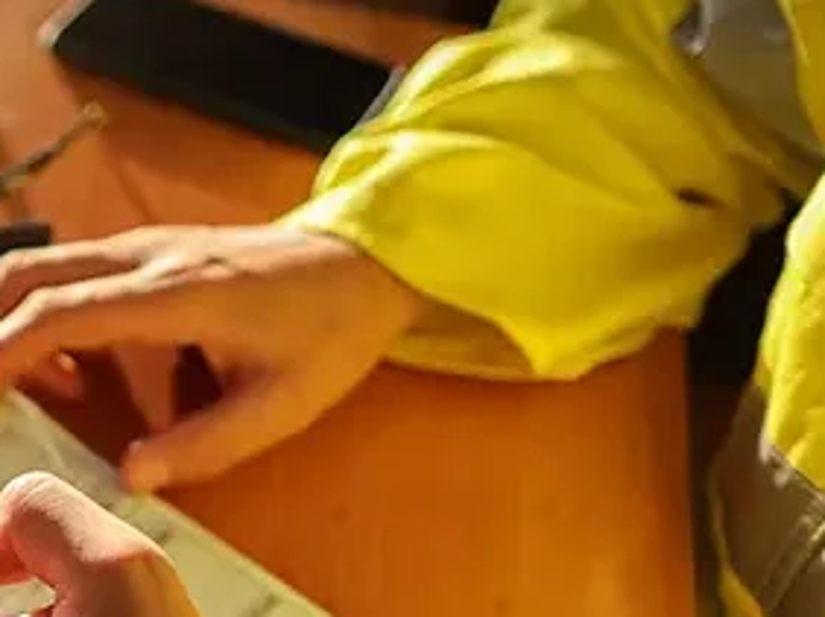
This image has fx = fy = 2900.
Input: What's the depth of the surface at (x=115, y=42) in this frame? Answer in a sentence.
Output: The distance from the camera to the surface at (x=115, y=42) is 122 centimeters.
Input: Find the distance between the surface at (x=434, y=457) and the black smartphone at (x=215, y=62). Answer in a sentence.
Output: The actual distance between the surface at (x=434, y=457) and the black smartphone at (x=215, y=62) is close to 22 centimeters.
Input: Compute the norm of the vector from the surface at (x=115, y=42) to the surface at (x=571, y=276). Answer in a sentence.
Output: The distance of the surface at (x=115, y=42) from the surface at (x=571, y=276) is about 22 centimeters.
